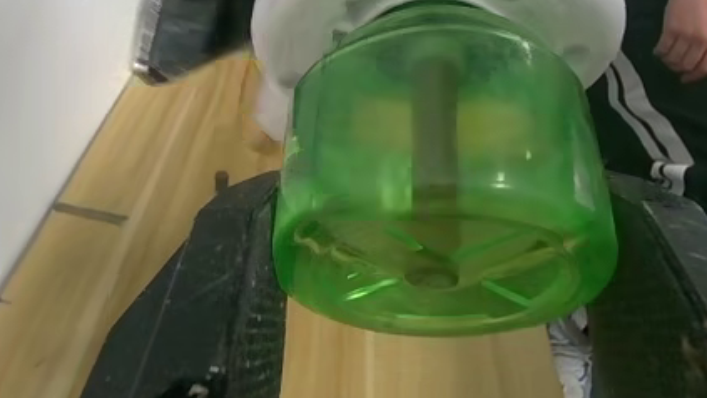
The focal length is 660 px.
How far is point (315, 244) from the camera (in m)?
0.077
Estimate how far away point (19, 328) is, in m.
0.322
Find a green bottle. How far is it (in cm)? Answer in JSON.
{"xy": [445, 206], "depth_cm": 6.9}
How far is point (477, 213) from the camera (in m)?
0.069
